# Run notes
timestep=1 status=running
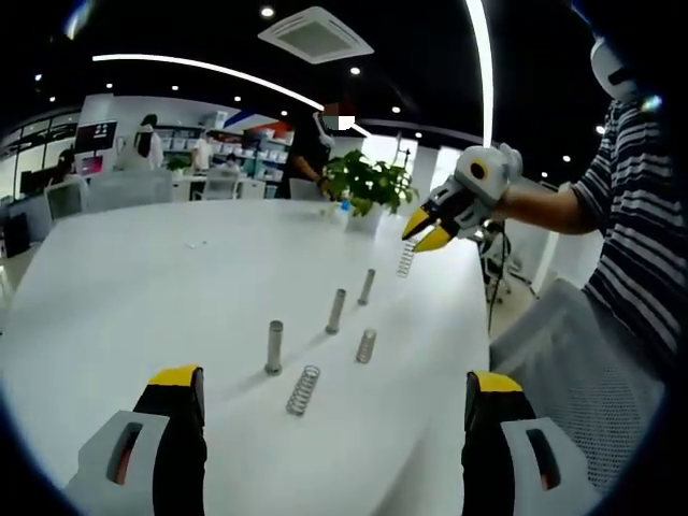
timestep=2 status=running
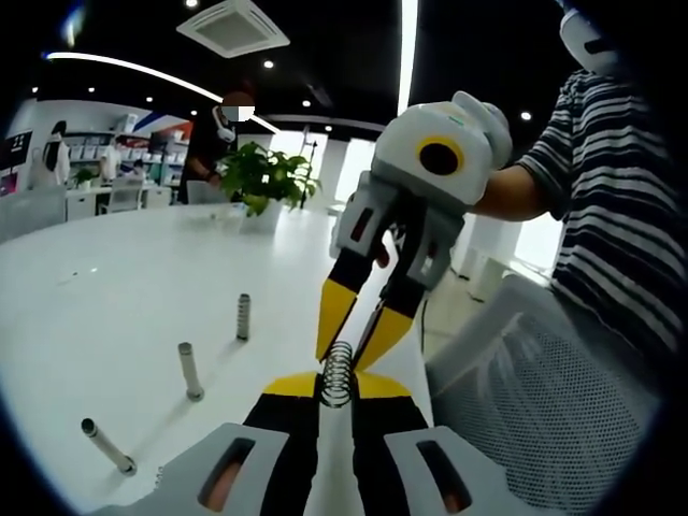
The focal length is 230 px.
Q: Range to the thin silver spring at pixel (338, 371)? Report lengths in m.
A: around 0.12 meters
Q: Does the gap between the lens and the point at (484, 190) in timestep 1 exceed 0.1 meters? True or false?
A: true
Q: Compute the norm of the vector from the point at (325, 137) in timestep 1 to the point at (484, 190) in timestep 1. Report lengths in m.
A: around 1.50 meters
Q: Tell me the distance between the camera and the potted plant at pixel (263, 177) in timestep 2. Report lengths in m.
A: around 0.73 meters
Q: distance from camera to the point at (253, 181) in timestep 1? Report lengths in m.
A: around 2.90 meters
